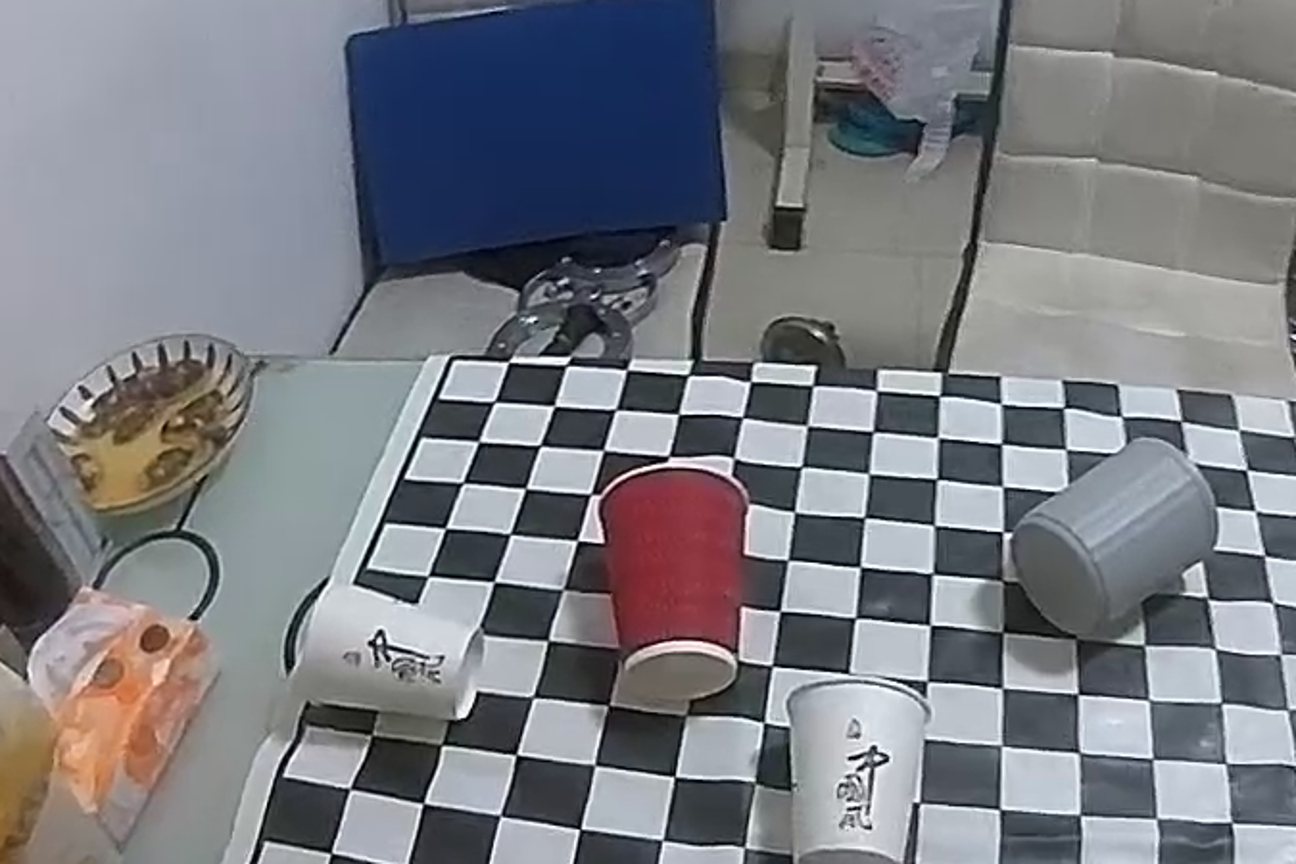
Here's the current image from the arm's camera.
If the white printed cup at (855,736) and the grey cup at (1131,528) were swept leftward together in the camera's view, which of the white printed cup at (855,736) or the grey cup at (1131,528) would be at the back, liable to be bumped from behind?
the grey cup
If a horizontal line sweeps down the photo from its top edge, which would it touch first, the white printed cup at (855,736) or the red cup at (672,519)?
the red cup
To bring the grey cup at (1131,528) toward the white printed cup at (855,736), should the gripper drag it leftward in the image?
yes
